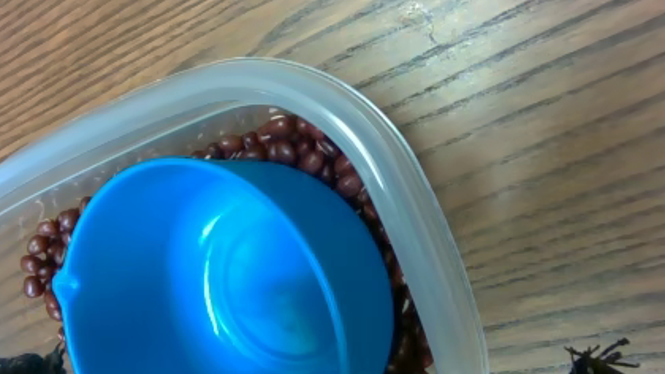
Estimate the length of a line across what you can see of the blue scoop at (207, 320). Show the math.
Real size ≈ 9.0 cm
Opposite edges: (64, 320), (391, 320)
Apparent size = 391 - 64 = 327 px
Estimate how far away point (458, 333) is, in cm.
10.4
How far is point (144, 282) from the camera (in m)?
0.159
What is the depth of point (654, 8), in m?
0.144
